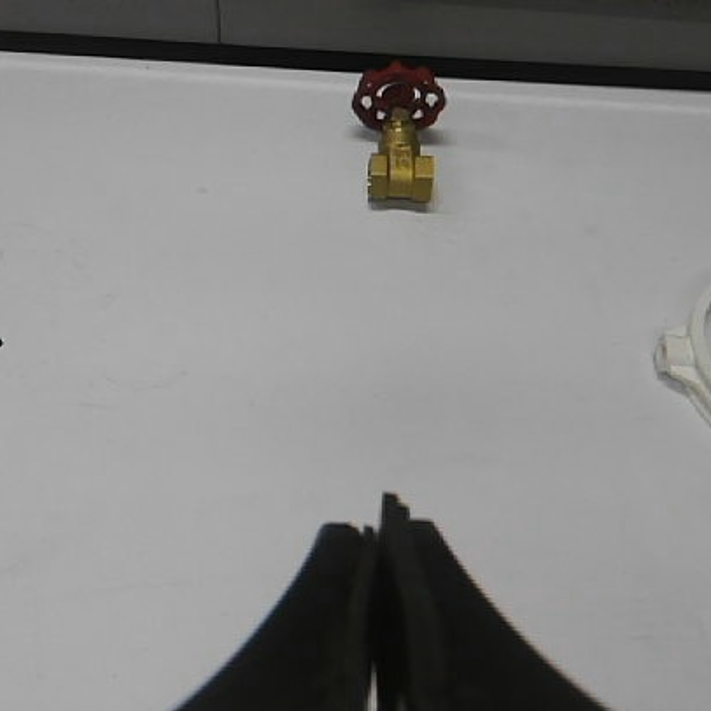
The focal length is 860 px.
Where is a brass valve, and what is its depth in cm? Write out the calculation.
Location: (398, 100)
Opposite edges: (394, 199), (400, 63)
Apparent span = sqrt((400 - 394)^2 + (199 - 63)^2) = 136 px
Real span: about 7.6 cm
Depth = focal length * real span / apparent span = 860 * 7.6 / 136 = 48.1 cm
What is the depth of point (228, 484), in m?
0.359
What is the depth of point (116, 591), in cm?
32.9
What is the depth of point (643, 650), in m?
0.328
